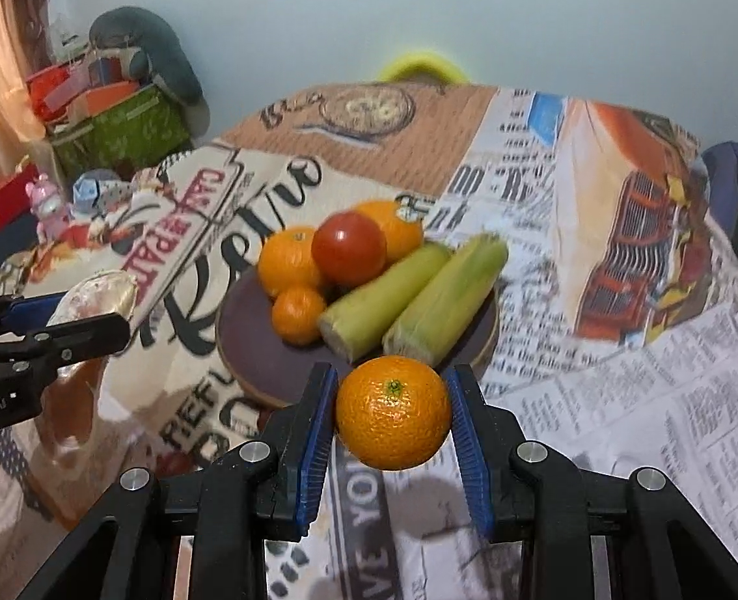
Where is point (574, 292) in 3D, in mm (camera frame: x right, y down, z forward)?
(147, -4, 262)

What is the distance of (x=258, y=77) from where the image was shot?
4.164 feet

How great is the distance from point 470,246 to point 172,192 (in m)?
0.350

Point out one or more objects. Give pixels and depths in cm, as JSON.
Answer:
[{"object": "plate", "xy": [251, 349], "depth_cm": 25.4}, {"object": "wedge", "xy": [98, 294], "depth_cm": 17.4}, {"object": "table", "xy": [694, 369], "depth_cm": 19.6}, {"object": "pink toy", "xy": [47, 203], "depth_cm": 70.0}, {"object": "green bag", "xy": [127, 135], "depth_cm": 118.0}]

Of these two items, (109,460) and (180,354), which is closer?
(109,460)

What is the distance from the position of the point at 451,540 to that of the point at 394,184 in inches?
13.79

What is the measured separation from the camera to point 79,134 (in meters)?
1.094

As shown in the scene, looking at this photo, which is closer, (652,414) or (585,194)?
(652,414)

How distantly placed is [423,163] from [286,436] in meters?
0.411

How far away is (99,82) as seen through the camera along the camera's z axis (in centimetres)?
105.7

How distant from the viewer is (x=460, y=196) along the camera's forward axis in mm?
397

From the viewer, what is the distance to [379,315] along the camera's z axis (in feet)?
0.786

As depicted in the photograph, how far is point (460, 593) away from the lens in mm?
148

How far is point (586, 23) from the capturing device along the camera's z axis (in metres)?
0.850

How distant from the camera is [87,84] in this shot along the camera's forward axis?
3.488 ft

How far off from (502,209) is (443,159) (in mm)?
120

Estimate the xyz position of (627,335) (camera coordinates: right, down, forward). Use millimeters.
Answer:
(175, 26, 233)

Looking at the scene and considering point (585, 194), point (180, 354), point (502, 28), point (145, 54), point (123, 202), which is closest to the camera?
point (180, 354)
